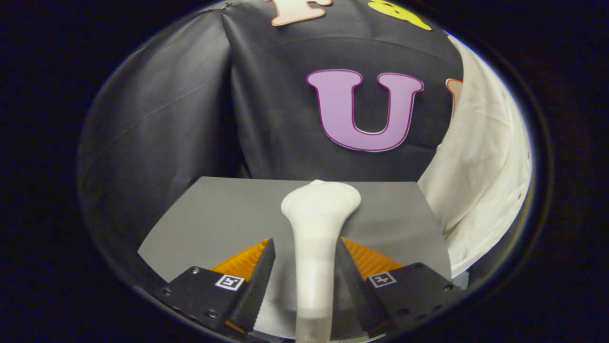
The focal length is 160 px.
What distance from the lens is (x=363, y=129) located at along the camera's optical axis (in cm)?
42.5

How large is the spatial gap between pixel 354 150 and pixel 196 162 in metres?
0.486

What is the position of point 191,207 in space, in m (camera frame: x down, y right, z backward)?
(0.070, -0.240, -0.251)

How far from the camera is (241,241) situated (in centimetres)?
18.6

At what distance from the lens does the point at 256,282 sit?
72mm

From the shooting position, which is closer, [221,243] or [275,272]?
[275,272]

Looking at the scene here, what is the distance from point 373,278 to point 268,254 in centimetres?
8.7

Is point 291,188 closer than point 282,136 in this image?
Yes

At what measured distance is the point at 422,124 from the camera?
346mm

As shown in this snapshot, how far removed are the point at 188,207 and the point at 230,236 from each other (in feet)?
0.491

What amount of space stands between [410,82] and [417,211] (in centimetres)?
37.4

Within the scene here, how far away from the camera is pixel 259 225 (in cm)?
21.1

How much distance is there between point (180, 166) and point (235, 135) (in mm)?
209

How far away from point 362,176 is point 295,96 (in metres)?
0.375

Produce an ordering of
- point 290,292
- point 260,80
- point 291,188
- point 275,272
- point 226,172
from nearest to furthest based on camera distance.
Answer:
point 290,292 → point 275,272 → point 291,188 → point 260,80 → point 226,172

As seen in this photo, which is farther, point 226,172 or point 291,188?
point 226,172

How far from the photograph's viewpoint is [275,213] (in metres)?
0.232

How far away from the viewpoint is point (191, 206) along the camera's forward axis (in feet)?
0.834

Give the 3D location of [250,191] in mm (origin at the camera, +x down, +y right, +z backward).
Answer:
(30, -111, -284)

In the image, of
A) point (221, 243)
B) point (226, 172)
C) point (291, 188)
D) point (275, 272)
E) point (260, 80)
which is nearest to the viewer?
point (275, 272)

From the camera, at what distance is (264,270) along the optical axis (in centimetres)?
9.5

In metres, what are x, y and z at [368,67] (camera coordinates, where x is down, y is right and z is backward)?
(-0.333, 0.158, -0.286)

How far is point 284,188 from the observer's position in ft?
0.932
